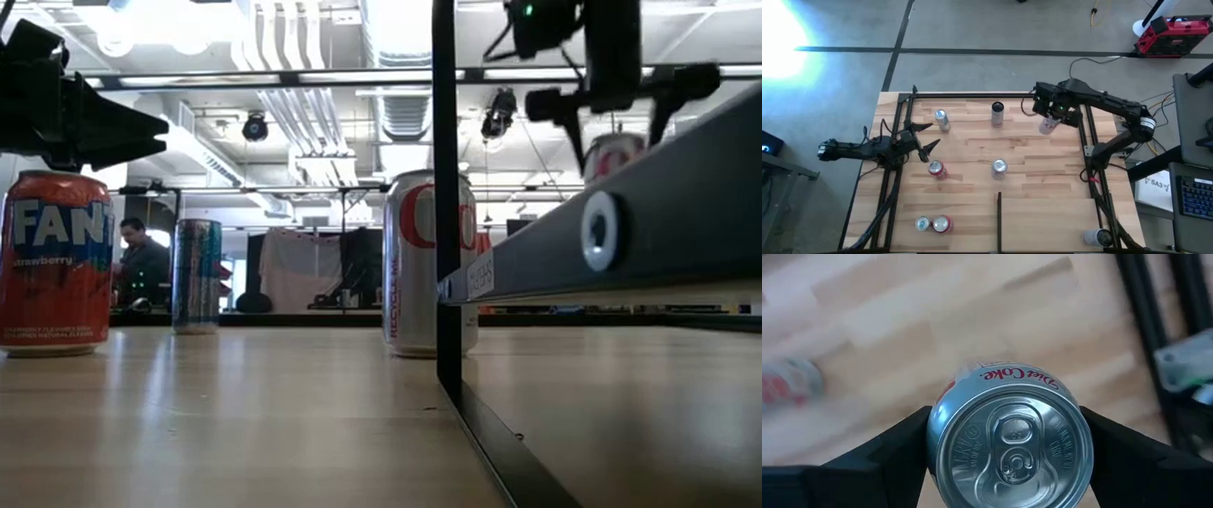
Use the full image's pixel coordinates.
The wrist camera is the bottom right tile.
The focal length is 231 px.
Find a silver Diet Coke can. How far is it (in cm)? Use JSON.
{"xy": [1010, 444], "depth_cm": 8.1}
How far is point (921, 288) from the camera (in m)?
0.276
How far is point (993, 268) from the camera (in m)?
0.272
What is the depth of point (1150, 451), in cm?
6.4
